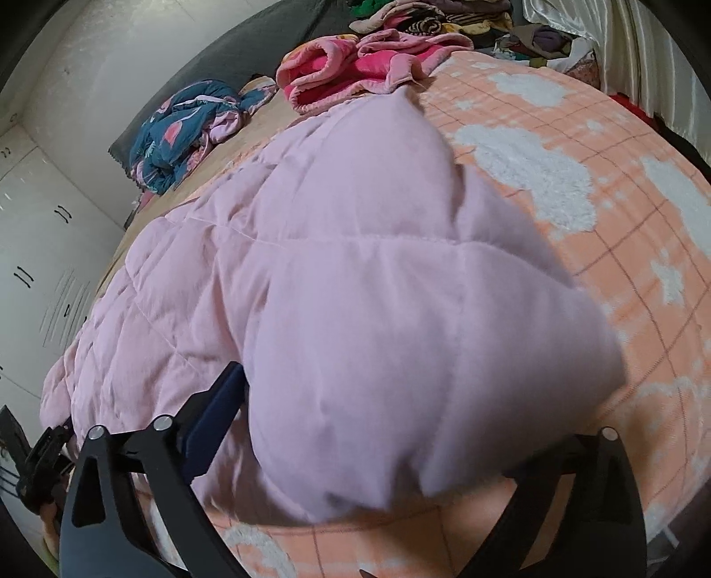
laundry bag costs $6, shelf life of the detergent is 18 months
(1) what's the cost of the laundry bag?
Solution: $6
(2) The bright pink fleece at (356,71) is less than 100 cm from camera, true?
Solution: yes
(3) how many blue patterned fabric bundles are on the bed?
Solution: just one
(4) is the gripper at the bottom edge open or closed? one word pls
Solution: Open
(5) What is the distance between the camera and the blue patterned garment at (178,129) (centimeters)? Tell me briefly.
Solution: Somewhere near 86.1 cm.
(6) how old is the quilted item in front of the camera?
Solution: Can't tell its age from the photo.
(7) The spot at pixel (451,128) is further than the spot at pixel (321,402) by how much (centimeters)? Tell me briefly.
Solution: Around 19.2 cm deeper.
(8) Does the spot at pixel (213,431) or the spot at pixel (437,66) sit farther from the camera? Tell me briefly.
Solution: The spot at pixel (437,66), by depth.
